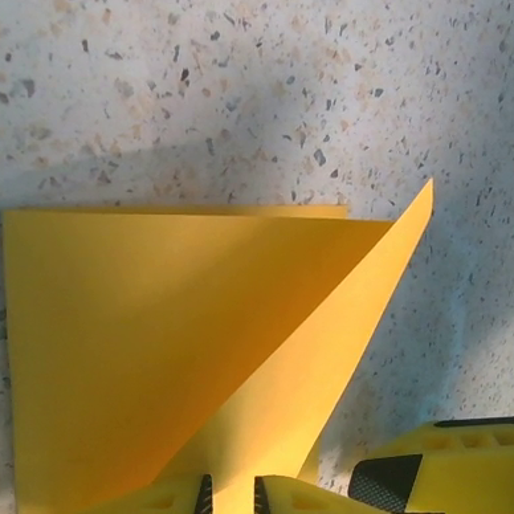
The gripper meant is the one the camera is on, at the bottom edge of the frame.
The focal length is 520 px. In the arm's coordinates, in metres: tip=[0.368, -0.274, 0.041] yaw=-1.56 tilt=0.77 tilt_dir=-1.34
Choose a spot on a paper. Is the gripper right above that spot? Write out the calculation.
Paper: pixel (183, 342)
Going straight down, the gripper lands at: (221, 490)
Offset right in the image ≈ 0.007 m (as if seen from straight overhead; perspective puts the point's pixel left of the landing spot)
Offset up in the image ≈ 0.021 m
Image right, in the arm's axes = (cos(yaw), sin(yaw)) = (cos(-1.56), sin(-1.56)) = (0.011, -1.000)
Image up, in the arm's axes = (-sin(yaw), cos(yaw)) = (1.000, 0.011)
Move = offset right * image right + offset up * image up = 0.007 * (0.011, -1.000) + 0.021 * (1.000, 0.011) = (0.021, -0.007) m
Target = tip + move = (0.368, -0.274) + (0.021, -0.007) = (0.389, -0.281) m
Length of the move = sqrt(0.021^2 + (-0.007)^2) = 0.022 m
Lined up (within 0.02 m)? 0.022 >= 0.02, so no
